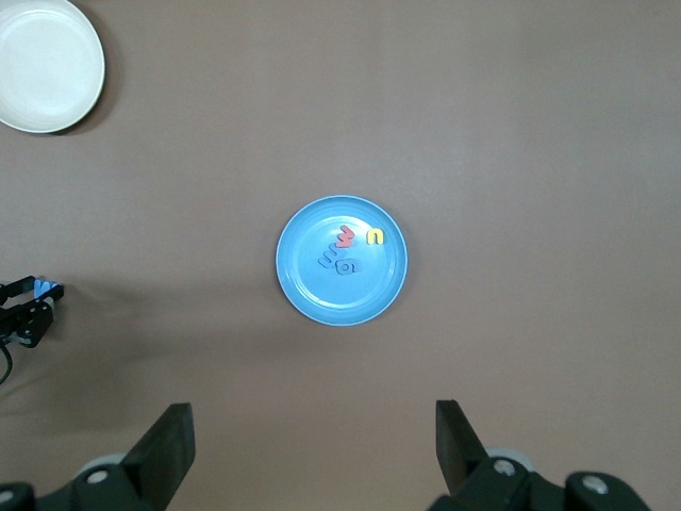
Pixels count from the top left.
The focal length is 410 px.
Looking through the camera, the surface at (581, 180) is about 638 millimetres away.
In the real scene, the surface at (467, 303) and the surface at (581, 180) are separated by 261 millimetres, point to point.
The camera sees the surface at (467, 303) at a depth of 652 millimetres.
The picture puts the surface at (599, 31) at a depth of 619 millimetres.
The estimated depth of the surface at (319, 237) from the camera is 637 millimetres.
